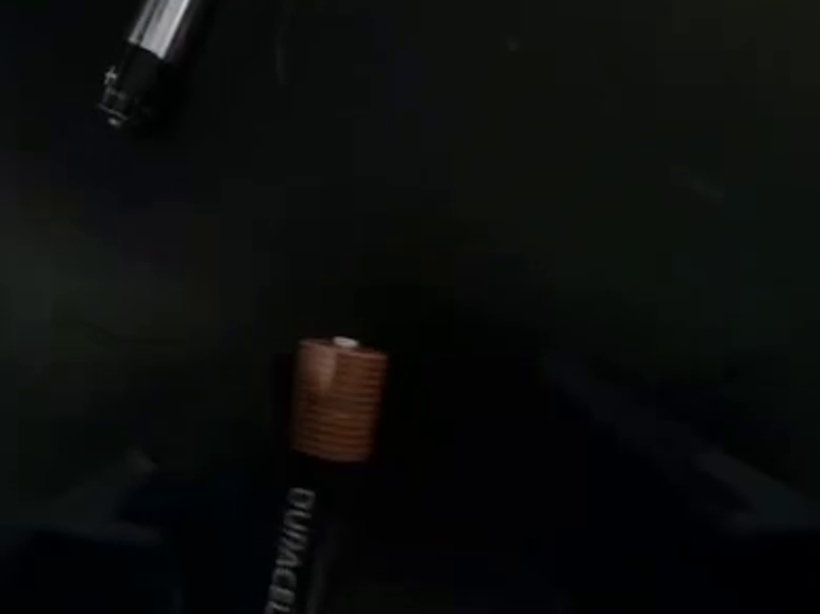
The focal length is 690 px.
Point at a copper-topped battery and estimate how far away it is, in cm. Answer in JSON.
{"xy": [341, 366], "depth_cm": 9.6}
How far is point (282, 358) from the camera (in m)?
0.10
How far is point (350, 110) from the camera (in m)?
0.10
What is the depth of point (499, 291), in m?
0.10
